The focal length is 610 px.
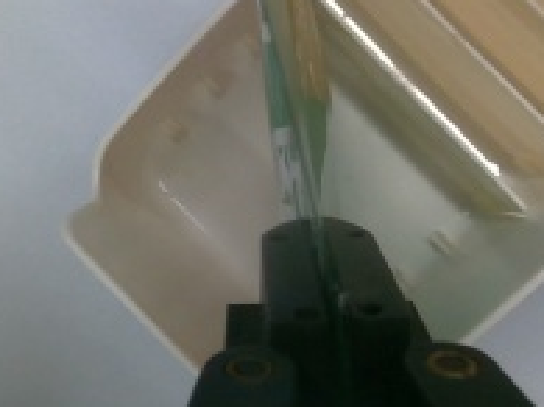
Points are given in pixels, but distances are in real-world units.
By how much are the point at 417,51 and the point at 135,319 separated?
0.183m

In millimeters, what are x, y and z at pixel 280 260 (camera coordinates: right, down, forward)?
(1, 10, 108)

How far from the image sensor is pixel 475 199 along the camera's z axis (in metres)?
0.273

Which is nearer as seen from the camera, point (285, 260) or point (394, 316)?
point (394, 316)

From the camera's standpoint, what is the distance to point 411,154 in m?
0.276

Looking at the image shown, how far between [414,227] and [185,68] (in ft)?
0.407

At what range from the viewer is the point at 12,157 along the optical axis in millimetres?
297

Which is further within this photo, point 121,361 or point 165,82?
point 121,361

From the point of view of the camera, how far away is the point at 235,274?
0.291 metres

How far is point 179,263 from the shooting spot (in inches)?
10.44

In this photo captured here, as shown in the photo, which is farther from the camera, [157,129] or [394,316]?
[157,129]

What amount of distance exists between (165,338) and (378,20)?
0.529 ft

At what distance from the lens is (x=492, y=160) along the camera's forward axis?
271mm

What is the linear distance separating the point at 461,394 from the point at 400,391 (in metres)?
0.010

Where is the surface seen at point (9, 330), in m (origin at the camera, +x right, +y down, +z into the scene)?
(-0.135, 0.065, 0.305)

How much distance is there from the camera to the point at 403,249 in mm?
281

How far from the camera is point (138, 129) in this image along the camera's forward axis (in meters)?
0.257

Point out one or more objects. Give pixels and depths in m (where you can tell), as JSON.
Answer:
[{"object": "tray", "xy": [129, 185], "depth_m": 0.274}, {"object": "pouch", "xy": [291, 79]}]
